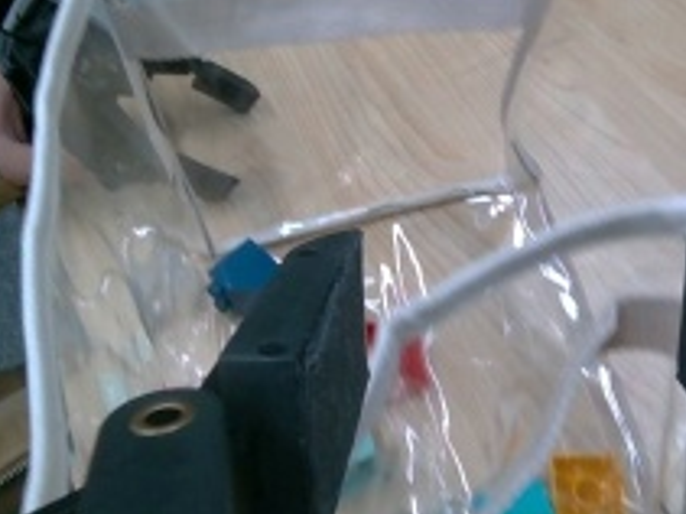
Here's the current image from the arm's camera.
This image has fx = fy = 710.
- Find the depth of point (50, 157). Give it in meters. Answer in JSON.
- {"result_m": 0.191}
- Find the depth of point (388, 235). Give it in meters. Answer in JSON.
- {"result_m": 0.417}
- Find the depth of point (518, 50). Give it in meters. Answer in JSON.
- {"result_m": 0.334}
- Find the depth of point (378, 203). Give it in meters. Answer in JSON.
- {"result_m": 0.432}
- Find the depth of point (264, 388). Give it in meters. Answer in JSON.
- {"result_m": 0.073}
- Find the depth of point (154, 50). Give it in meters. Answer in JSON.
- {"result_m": 0.293}
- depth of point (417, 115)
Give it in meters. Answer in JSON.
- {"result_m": 0.467}
